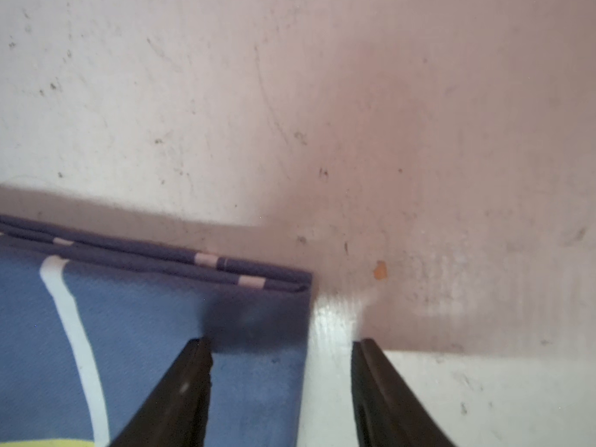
Query: right shift needed to reach the blue cloth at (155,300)?
Result: no
Query: Based on the wrist camera, what up or down move of the end effector aligns it with the blue cloth?
Result: up: 0.6 inches
Query: The blue cloth — depth?
Result: 3.8 inches
